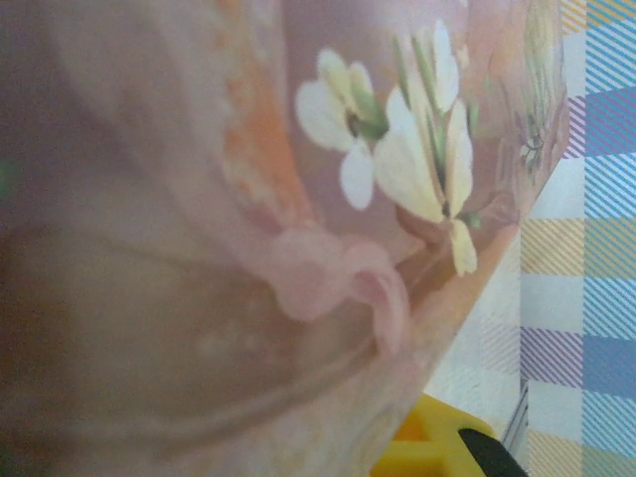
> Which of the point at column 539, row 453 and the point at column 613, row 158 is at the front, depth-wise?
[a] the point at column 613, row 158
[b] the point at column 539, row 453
a
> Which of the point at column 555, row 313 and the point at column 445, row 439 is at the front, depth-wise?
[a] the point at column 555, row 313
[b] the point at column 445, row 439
b
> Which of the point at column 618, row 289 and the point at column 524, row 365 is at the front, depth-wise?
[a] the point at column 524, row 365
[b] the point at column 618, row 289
b
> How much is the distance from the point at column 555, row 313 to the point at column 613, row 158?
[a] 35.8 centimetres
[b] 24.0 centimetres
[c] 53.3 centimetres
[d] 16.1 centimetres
b
